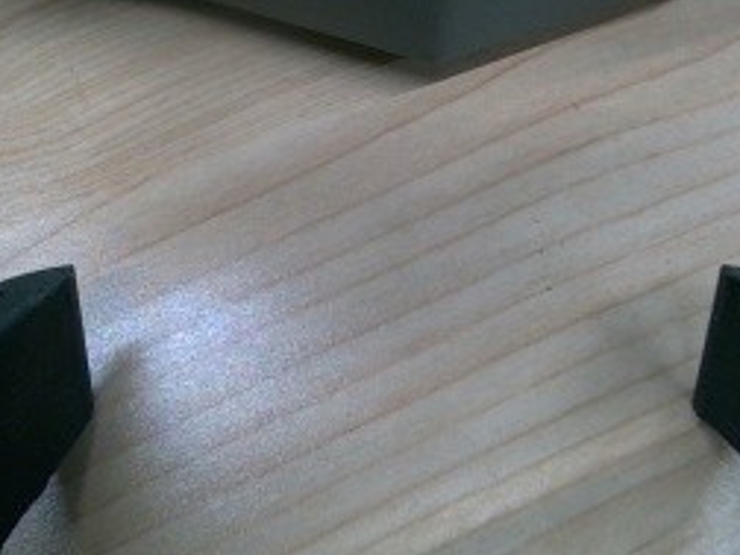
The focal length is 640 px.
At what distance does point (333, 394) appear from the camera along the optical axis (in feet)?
0.32

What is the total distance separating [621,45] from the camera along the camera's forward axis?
132 millimetres

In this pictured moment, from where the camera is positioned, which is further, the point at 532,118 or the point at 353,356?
the point at 532,118

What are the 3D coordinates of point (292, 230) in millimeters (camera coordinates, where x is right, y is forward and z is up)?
(-14, 110, 8)

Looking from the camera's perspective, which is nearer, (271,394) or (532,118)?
(271,394)

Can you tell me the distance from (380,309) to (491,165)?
0.04m

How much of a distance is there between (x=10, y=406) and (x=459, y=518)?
61 mm

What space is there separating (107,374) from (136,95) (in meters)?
0.06

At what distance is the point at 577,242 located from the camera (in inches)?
4.42

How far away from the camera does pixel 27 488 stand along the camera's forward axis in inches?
2.75

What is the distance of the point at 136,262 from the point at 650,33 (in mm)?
112

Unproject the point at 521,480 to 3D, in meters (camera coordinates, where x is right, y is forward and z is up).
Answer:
(0.022, 0.095, -0.029)

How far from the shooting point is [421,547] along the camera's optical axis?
0.298 ft

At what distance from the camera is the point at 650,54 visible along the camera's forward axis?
131 millimetres

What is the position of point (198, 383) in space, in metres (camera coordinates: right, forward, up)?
(-0.027, 0.098, -0.016)

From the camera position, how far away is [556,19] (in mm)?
118

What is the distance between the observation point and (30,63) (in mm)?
122

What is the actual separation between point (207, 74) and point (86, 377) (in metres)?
0.07

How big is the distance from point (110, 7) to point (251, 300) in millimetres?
75

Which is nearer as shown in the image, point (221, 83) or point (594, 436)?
point (594, 436)

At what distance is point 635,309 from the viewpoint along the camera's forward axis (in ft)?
0.35
